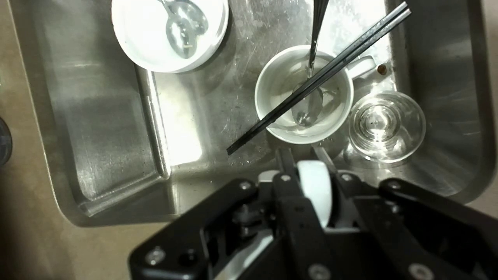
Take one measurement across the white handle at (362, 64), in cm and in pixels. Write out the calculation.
Real size ≈ 3.0 cm
Endpoints: (348, 72), (373, 59)
Apparent size = √((373 - 348)² + (72 - 59)²) = 28 px
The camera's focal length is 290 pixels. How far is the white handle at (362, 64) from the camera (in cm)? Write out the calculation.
Depth = focal length · real size / apparent size = 290 · 3.0 / 28 = 31.1 cm
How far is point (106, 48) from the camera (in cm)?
40.9
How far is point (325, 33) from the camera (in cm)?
37.4
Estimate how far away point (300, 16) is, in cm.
38.7
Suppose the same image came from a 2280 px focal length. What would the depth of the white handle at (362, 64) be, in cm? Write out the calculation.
Depth = focal length · real size / apparent size = 2280 · 3.0 / 28 = 244.3 cm
